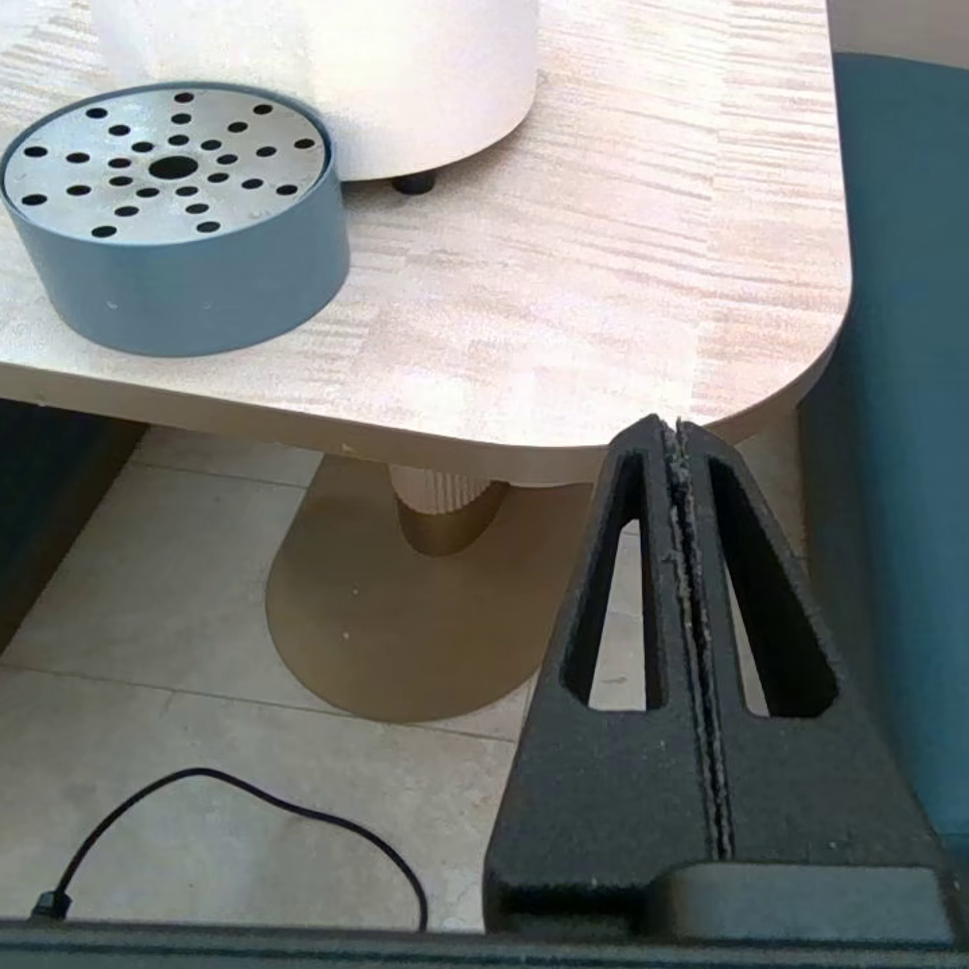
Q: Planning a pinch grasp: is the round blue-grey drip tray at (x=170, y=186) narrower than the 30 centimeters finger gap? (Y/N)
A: Y.
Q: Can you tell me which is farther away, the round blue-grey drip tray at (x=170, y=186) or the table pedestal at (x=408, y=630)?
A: The table pedestal.
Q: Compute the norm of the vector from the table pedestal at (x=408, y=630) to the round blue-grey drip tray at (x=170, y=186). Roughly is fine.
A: Around 83 centimeters.
